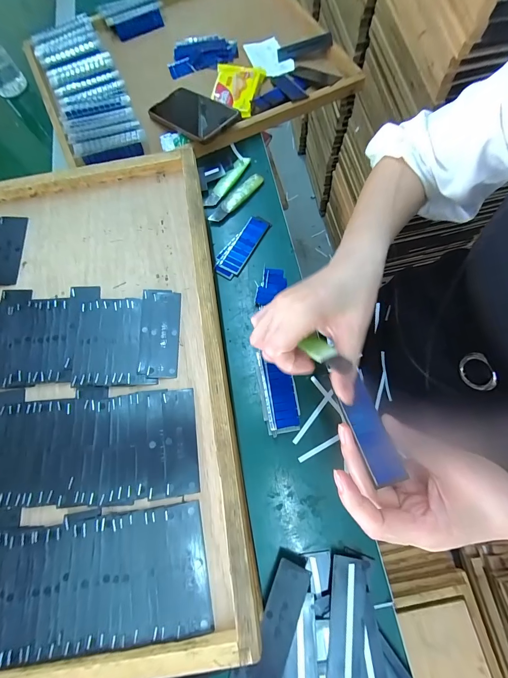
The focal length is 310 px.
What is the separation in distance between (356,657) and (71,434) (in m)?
0.319

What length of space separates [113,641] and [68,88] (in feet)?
2.427

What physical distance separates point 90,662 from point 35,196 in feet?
1.581

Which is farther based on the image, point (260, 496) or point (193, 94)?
point (193, 94)

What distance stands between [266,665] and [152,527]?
0.515 feet

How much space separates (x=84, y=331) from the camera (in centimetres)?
32.0

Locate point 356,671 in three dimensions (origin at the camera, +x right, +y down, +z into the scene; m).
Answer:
(0.087, 0.283, 0.262)

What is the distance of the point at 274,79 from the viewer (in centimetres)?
52.1

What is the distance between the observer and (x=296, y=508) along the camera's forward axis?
1.054 feet

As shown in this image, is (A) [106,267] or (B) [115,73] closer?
(A) [106,267]

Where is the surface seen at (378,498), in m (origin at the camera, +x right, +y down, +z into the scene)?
(0.091, 0.117, 0.225)

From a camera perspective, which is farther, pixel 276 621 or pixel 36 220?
pixel 36 220

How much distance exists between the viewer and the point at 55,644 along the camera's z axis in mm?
237

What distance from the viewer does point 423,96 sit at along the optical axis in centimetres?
54.1

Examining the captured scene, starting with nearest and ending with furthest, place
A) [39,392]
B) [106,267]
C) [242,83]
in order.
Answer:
[39,392], [106,267], [242,83]

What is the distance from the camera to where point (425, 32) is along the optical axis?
1.645ft

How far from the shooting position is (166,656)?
224 mm

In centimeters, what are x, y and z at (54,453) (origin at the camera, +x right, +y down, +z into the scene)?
(-18.5, 10.6, 28.5)

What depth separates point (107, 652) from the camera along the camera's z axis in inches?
9.20

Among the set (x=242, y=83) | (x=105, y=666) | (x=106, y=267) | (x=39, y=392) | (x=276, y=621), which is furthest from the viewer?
(x=242, y=83)

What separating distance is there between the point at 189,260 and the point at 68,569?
0.991 ft

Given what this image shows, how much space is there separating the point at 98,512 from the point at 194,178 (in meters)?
0.357

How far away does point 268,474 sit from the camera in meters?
0.333
